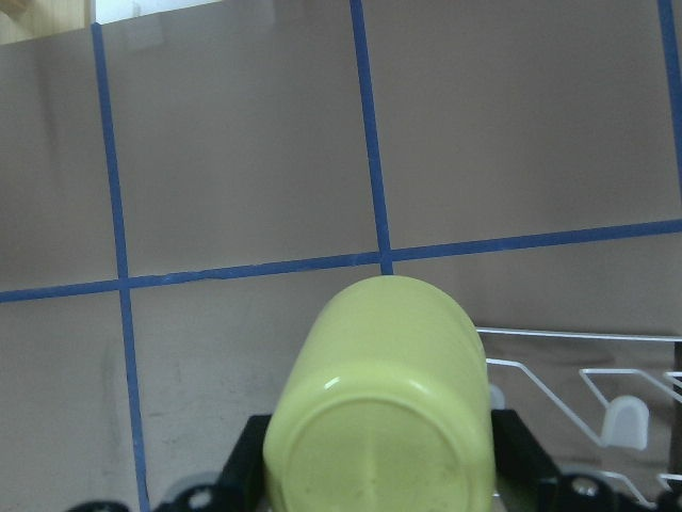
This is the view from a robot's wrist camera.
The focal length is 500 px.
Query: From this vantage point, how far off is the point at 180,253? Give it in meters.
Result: 0.441
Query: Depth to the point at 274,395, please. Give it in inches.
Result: 16.9
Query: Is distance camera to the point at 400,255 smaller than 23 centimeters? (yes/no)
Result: no
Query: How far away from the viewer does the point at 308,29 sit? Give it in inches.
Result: 16.7
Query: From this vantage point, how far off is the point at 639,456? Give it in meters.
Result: 0.383
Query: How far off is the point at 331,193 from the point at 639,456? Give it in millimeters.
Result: 320
